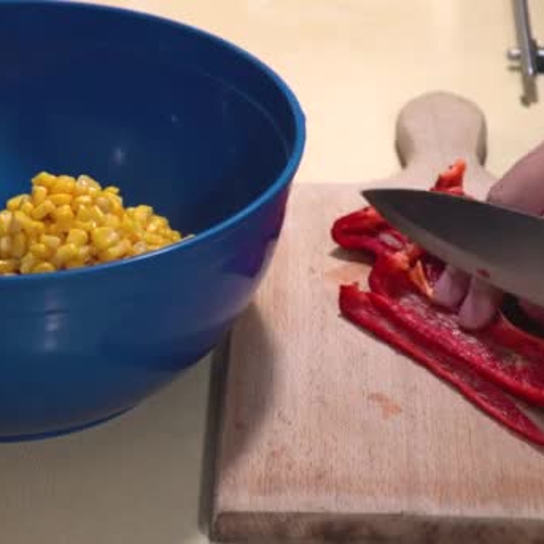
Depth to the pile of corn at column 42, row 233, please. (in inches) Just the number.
28.9
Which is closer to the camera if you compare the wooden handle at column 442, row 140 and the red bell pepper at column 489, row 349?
red bell pepper
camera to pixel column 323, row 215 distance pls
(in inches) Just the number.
34.6
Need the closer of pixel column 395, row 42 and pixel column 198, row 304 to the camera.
pixel column 198, row 304
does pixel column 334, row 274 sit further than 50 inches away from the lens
no
